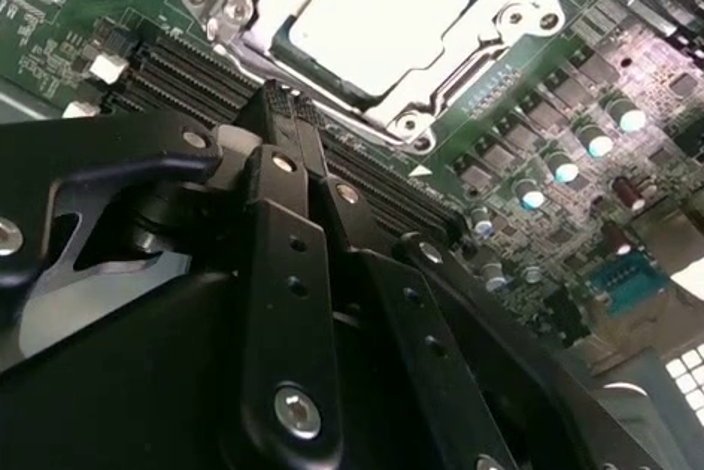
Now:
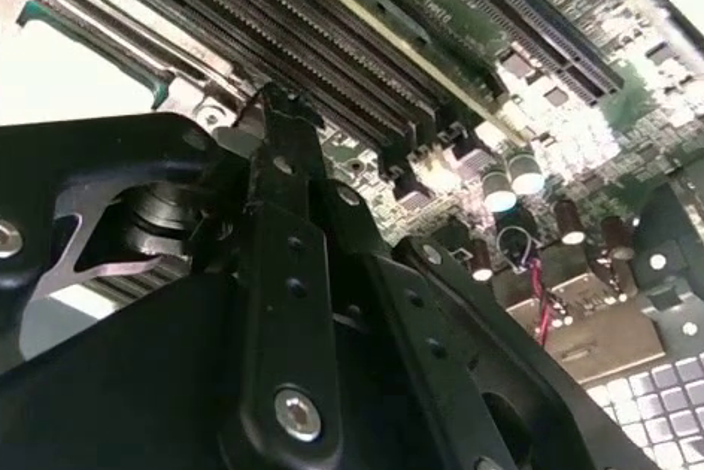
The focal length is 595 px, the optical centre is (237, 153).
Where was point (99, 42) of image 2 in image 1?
out of view
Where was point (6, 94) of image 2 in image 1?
[321, 12]
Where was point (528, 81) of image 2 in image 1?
out of view
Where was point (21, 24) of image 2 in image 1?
out of view
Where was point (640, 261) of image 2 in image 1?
out of view
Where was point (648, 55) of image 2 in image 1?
out of view
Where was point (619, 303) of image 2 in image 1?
out of view
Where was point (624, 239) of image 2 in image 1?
out of view
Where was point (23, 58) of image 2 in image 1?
out of view
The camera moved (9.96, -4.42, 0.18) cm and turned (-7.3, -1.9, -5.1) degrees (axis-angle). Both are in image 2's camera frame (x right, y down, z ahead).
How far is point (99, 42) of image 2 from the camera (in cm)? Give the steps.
In image 1: out of view, so can't triangulate
Depth by eye ≈ 15.3 cm
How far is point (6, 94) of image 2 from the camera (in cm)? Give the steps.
In image 1: (321, 12)
Lens distortion: small
With the camera's turn undone = (321, 12) rotated by (7.3, 1.9, 5.1) degrees = (361, -63)
Parallax in x = 361 − 6 = 355 px
Pixels from centre = 361 − 237 = 124 px
Depth = (focal length × move right − pixels from centre × move ahead) / parallax = (595 × 9.96 − 124 × 0.18) / 355 = (5926.2 − 22.32) / 355 = 5903.88 / 355 = 16.6 cm
